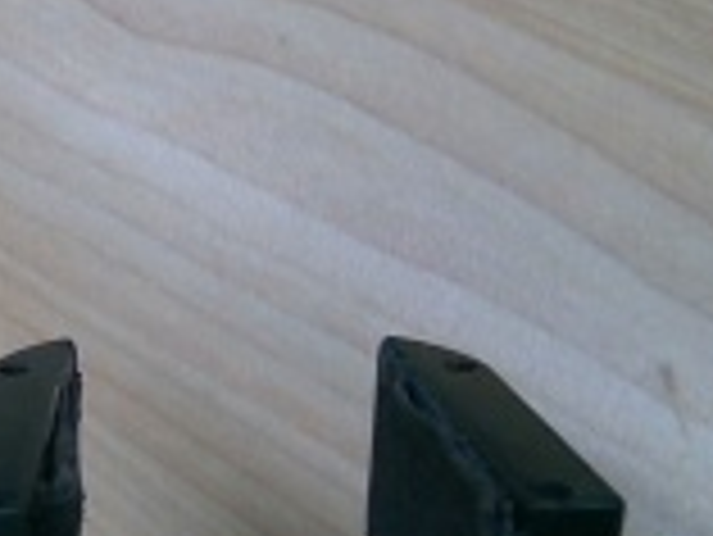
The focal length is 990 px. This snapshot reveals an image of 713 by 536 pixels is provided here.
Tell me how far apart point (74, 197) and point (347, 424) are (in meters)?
0.054

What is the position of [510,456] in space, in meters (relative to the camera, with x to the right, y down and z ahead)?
(0.011, 0.014, 0.077)

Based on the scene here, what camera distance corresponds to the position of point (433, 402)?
8.8 centimetres

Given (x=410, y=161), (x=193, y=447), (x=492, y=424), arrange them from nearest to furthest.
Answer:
1. (x=492, y=424)
2. (x=193, y=447)
3. (x=410, y=161)

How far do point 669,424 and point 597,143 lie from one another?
43 millimetres

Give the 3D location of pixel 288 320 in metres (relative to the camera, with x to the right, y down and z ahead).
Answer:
(-0.010, 0.007, 0.141)

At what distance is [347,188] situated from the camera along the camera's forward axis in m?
0.151

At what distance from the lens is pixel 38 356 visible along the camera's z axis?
0.301 ft

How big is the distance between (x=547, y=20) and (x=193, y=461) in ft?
0.286

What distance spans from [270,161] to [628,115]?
5.2 centimetres

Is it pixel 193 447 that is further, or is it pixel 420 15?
pixel 420 15

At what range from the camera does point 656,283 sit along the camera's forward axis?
145mm

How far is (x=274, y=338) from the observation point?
14.0cm

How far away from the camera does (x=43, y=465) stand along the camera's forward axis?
0.073 m

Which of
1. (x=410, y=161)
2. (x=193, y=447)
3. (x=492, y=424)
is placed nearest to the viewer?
(x=492, y=424)

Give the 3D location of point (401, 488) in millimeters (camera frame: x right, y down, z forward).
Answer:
(4, 20, 93)

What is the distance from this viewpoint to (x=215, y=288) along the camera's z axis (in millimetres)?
143

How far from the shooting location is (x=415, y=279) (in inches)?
5.69

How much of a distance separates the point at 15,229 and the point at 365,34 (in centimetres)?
6.3

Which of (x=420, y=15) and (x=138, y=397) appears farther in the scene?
(x=420, y=15)

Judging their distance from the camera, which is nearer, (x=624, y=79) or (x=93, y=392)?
(x=93, y=392)

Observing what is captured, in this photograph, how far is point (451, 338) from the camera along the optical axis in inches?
5.55

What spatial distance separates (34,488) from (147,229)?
0.267 feet
